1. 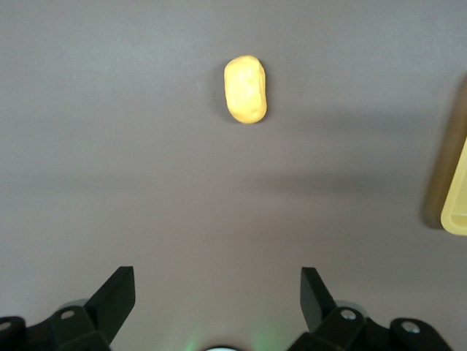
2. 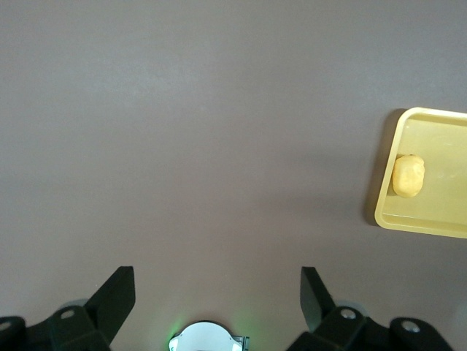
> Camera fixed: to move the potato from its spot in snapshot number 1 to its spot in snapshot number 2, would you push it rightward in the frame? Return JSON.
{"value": "yes"}
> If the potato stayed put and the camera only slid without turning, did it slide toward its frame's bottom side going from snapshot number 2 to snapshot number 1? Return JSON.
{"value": "yes"}
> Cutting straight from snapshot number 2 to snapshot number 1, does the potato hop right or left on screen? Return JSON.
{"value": "left"}
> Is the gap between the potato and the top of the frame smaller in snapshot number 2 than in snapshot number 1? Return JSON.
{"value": "no"}
